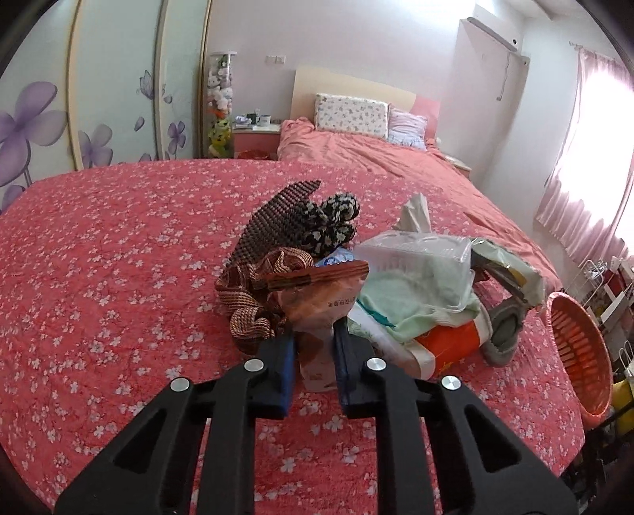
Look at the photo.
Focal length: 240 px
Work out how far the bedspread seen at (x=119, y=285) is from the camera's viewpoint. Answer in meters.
Approx. 0.17 meters.
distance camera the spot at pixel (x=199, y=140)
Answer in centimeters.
Approx. 202 centimeters.
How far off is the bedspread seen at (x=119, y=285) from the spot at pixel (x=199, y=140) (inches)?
Approx. 95 inches.
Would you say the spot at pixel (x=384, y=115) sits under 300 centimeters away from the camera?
Yes.
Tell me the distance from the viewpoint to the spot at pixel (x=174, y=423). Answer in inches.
Approx. 2 inches.
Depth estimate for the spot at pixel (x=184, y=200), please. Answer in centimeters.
Approx. 30 centimeters.
